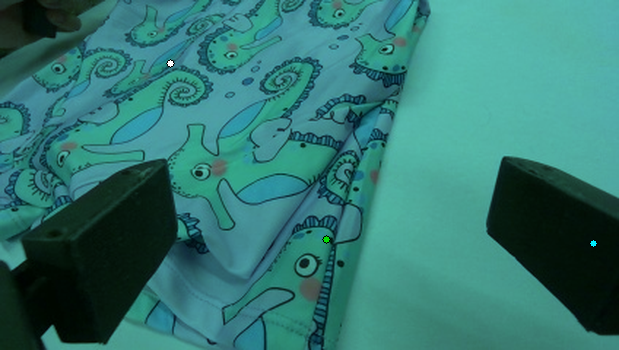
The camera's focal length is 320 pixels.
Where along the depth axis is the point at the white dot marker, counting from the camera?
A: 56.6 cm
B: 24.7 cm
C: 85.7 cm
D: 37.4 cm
B
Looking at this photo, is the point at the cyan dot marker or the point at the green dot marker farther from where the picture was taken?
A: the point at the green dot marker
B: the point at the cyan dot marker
A
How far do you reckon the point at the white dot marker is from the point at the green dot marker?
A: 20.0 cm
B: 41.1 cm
A
